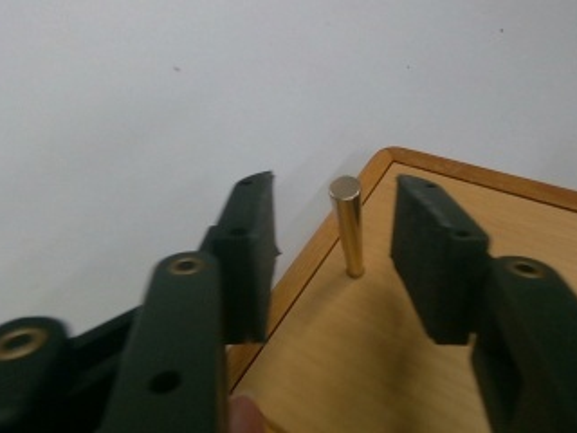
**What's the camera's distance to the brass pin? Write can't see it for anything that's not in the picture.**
~106 millimetres

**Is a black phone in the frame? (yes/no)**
no

